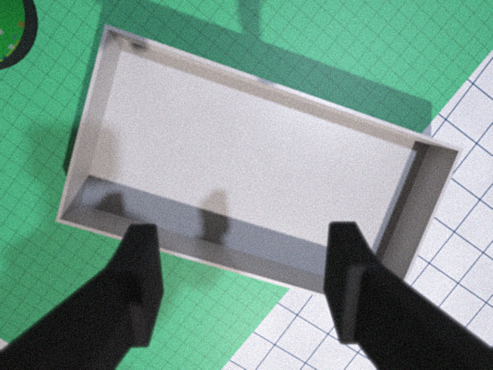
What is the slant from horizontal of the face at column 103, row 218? 90 degrees.
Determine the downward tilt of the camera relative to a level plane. 78 degrees.
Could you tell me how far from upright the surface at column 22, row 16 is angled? 1 degree.
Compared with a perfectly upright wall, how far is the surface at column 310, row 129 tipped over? 90 degrees.
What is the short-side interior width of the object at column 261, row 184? 98 mm.
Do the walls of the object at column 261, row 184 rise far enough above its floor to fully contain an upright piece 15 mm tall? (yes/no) Yes.
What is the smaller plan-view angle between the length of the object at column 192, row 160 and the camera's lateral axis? 18 degrees.
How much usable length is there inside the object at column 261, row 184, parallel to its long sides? 188 mm.
